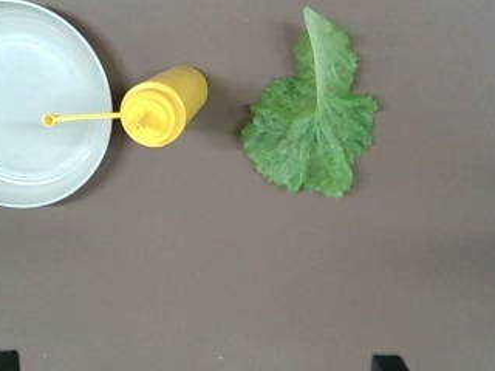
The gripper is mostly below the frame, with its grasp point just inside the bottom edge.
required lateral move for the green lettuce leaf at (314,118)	right
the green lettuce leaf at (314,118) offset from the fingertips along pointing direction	38 cm
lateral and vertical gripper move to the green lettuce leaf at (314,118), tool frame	8 cm right, 5 cm up
